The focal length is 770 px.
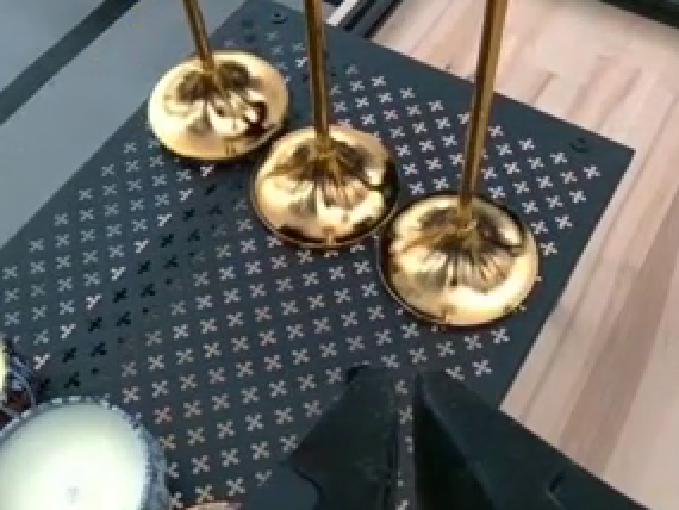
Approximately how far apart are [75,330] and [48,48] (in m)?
1.65

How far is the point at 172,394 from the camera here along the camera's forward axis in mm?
301

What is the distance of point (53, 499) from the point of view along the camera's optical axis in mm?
245

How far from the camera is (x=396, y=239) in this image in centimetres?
32.7

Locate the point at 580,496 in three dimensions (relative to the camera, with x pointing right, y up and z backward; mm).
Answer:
(21, -21, -67)

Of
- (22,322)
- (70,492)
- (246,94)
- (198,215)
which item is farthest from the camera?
(246,94)

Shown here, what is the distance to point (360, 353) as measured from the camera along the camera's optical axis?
30.8 centimetres

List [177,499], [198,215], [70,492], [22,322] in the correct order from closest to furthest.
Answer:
[70,492] < [177,499] < [22,322] < [198,215]

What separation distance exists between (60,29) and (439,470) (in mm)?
1940

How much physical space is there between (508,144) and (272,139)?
11.1 centimetres

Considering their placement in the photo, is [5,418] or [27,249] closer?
[5,418]

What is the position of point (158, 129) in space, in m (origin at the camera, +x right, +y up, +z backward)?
(-0.086, 0.059, -0.366)

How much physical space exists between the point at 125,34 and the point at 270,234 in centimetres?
161.9

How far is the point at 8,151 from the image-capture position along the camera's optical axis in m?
1.62

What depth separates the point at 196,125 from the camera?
36.0cm

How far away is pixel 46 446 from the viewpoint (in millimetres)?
255

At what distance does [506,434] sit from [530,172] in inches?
11.35

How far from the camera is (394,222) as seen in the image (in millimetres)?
333

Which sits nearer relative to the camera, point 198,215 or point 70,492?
point 70,492

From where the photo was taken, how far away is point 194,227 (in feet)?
1.12

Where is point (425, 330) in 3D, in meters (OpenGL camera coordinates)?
(0.035, -0.031, -0.313)

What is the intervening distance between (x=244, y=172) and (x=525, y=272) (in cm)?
13.5

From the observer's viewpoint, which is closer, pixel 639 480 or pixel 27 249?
pixel 27 249
